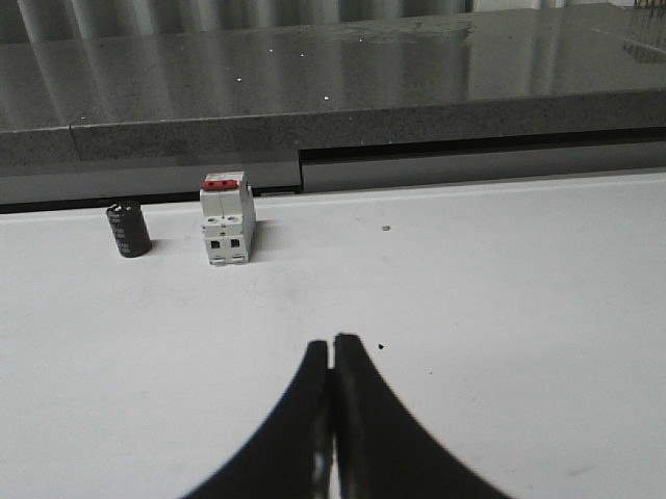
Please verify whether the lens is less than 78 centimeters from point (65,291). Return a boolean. True
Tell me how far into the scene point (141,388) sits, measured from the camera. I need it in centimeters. About 34.4 centimeters
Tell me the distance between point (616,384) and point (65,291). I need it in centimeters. About 43.0 centimeters
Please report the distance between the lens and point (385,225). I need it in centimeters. About 51.4 centimeters
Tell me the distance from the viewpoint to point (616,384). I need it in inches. About 12.6 inches
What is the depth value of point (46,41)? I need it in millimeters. About 1089 millimeters
